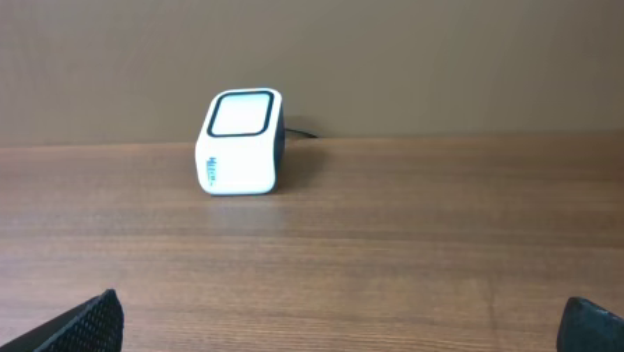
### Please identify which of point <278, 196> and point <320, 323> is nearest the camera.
point <320, 323>

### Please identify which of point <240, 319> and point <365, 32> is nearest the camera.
point <240, 319>

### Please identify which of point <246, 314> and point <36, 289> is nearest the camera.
point <246, 314>

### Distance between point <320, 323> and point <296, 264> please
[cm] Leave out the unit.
7.3

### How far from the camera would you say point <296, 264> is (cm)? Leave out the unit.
40.3

